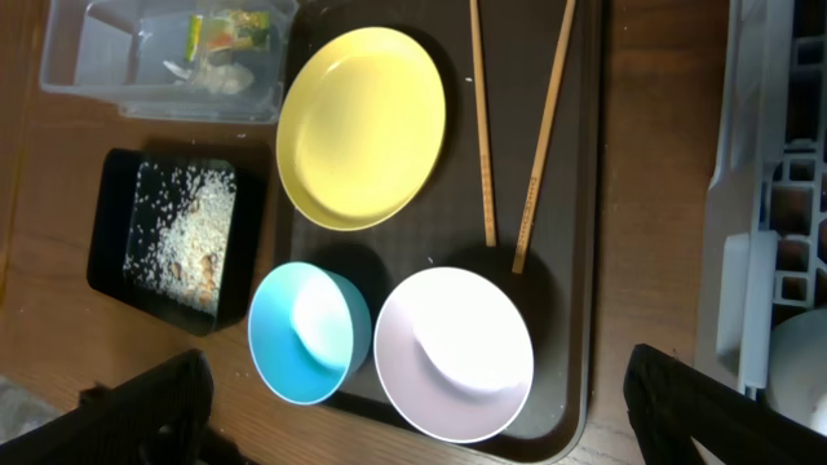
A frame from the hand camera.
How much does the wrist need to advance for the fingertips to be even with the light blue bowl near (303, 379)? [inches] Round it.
9
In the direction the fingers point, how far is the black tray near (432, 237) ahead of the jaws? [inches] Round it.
10
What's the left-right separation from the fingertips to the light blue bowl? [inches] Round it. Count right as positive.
-4
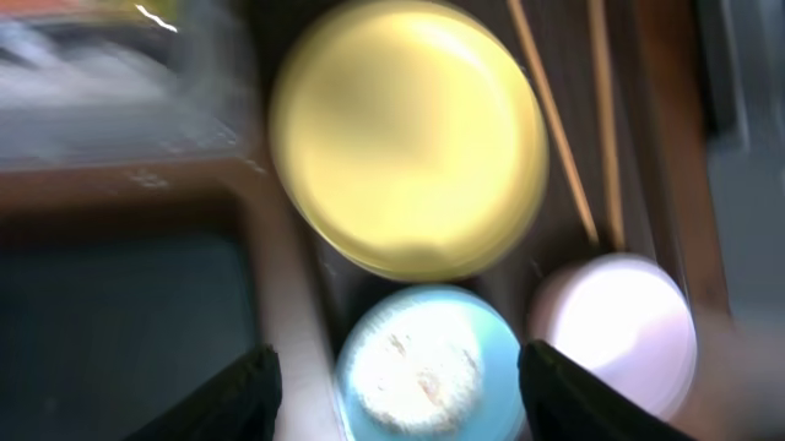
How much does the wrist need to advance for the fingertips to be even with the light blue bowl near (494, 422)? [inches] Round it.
5
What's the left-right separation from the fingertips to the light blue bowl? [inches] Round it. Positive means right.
3
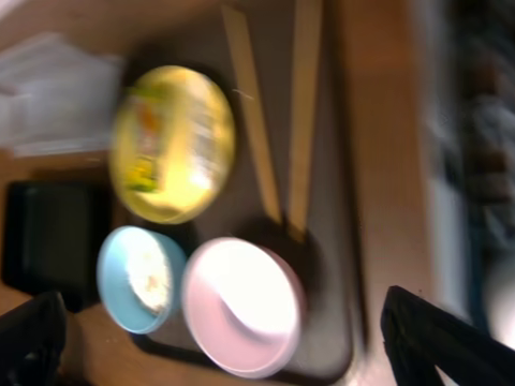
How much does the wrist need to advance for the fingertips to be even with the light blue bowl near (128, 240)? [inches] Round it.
11
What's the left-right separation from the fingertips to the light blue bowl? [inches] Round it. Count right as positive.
-4
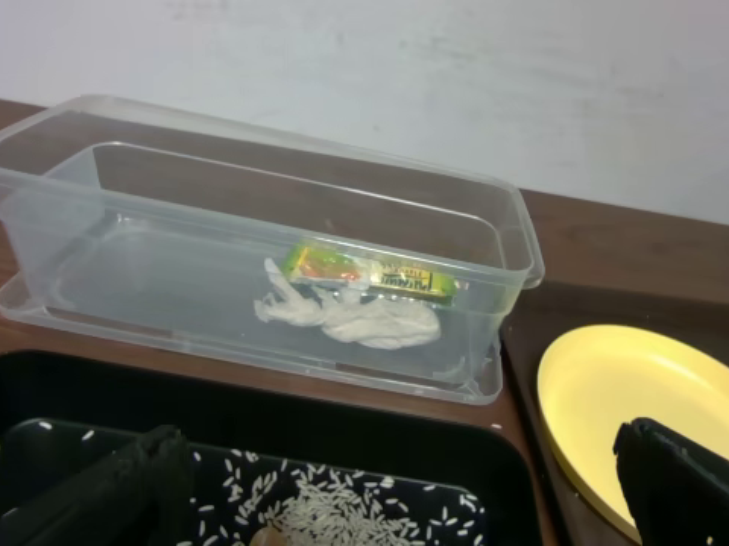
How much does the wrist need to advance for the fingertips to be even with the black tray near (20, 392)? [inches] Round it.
5
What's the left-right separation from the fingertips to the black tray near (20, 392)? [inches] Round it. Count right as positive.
-7
